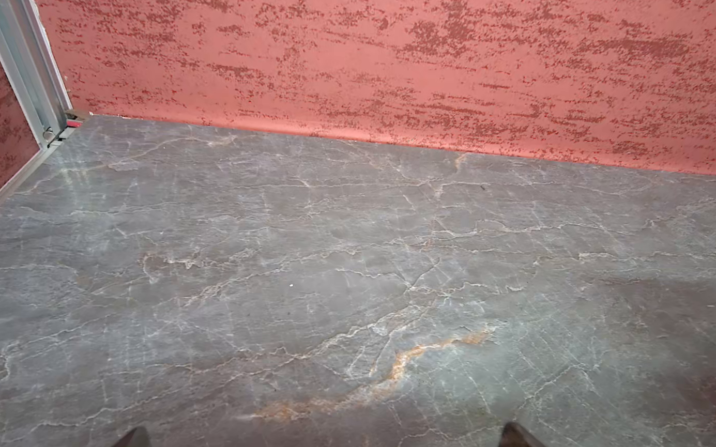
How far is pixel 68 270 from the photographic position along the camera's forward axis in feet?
0.733

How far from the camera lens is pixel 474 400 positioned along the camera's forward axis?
0.214 metres

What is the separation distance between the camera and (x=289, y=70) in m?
0.402

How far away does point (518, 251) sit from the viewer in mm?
327

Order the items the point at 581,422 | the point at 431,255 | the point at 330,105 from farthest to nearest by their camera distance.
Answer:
the point at 330,105, the point at 431,255, the point at 581,422

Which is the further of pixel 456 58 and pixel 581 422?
pixel 456 58

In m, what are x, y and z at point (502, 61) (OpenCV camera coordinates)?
(0.159, -0.169, 0.423)

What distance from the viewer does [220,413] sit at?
0.178 m

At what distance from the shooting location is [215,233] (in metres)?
0.275

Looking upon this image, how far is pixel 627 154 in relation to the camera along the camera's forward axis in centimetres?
52.5

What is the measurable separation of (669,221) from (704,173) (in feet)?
0.563

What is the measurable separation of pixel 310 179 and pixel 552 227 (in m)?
0.242

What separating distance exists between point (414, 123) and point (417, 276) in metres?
0.238

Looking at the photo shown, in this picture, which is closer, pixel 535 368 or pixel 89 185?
pixel 535 368

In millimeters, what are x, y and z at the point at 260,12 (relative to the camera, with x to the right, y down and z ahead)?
(-102, -202, 364)

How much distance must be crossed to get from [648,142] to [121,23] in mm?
662

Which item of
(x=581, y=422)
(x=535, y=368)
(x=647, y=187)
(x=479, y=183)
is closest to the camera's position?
(x=581, y=422)

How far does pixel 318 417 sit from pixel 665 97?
54.6cm

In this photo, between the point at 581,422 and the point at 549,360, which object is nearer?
the point at 581,422

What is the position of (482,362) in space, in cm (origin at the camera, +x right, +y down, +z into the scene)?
(8.0, 8.6, 23.5)

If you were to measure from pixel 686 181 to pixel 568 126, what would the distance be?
16.1cm

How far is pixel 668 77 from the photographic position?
1.506ft

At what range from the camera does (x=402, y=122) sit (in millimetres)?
458
